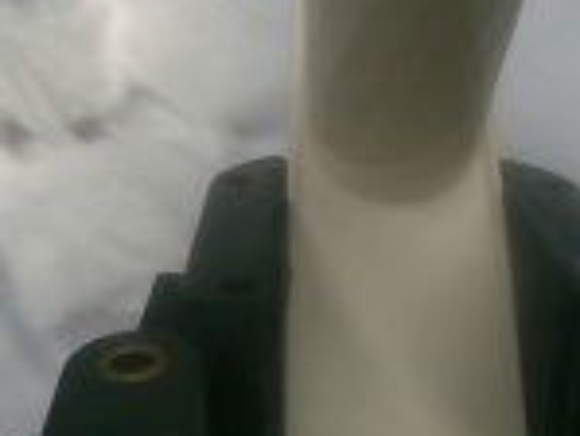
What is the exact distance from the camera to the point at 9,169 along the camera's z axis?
226 mm

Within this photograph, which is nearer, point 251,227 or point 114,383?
point 114,383

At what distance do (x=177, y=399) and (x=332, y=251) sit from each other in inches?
1.23

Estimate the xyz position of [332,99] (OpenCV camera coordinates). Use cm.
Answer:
(0.5, -1.3, 9.6)

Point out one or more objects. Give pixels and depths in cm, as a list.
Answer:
- handle (410, 383): 8.5 cm

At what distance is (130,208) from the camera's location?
0.718 ft

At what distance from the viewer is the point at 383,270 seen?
0.092 m

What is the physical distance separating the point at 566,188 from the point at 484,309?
1.9 cm

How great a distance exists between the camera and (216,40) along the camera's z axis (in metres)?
0.249

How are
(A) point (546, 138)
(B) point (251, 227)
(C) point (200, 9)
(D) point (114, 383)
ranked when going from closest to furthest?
(D) point (114, 383)
(B) point (251, 227)
(A) point (546, 138)
(C) point (200, 9)

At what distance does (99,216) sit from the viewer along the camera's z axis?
218 millimetres

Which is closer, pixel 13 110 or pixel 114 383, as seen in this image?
pixel 114 383

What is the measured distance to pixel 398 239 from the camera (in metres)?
0.094

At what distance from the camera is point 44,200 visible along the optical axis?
0.220 m

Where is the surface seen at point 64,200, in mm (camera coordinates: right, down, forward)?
(-58, -5, 220)

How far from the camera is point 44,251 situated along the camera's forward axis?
212 mm

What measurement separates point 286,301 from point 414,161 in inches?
0.93

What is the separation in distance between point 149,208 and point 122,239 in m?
0.011
